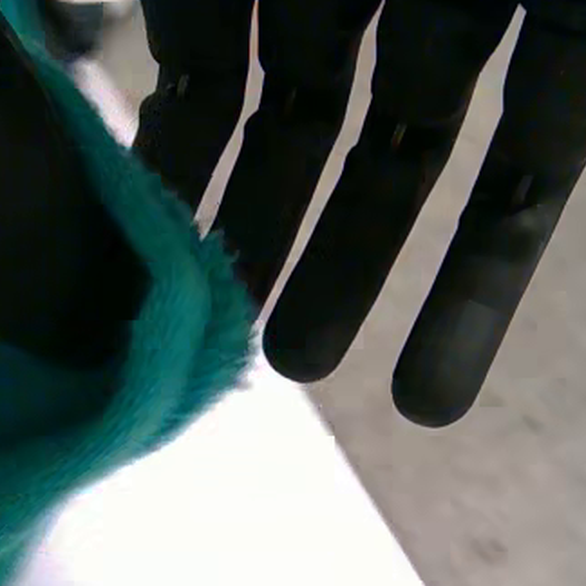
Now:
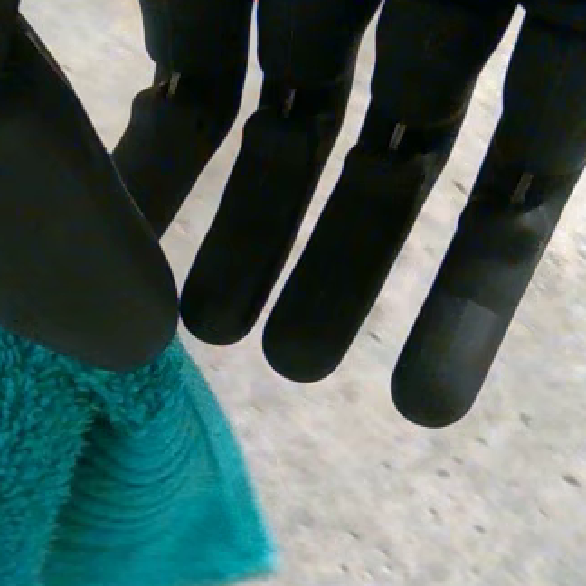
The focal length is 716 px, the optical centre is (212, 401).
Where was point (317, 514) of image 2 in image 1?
out of view
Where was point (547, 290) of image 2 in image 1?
out of view
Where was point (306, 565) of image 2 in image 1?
out of view
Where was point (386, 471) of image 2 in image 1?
out of view
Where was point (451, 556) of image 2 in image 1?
out of view
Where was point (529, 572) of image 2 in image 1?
out of view
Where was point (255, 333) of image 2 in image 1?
out of view
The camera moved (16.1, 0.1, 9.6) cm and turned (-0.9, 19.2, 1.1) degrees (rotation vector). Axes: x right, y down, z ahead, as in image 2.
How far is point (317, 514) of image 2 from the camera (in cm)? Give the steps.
In image 1: out of view, so can't triangulate
Depth by eye ≈ 57.7 cm
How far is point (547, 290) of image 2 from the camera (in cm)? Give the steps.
In image 1: out of view, so can't triangulate
Depth by eye ≈ 55.6 cm
